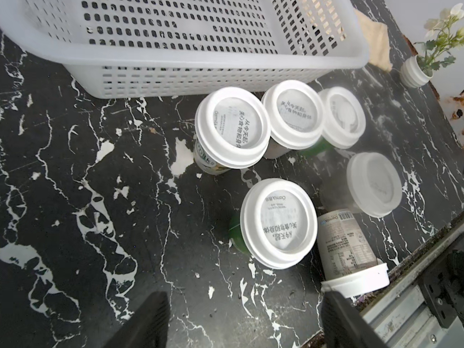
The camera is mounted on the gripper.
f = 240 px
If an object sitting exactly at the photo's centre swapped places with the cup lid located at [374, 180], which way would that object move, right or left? right
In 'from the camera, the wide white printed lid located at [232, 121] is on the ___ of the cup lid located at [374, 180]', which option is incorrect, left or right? right
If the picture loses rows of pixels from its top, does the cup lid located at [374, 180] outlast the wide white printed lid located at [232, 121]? yes
